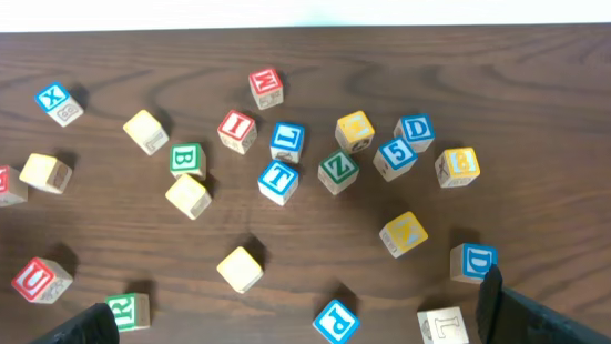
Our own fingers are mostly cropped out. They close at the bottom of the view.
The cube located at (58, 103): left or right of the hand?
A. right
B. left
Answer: B
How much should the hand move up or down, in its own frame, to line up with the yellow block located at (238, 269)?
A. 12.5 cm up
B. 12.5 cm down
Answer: B
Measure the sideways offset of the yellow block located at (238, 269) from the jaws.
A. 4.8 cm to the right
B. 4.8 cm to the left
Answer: B
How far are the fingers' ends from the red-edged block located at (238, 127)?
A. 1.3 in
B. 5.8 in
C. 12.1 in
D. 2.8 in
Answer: C
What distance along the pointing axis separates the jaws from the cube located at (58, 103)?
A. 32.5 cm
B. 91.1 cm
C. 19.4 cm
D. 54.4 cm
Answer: A
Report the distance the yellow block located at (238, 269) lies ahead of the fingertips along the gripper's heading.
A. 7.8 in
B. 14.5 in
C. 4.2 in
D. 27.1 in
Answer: A
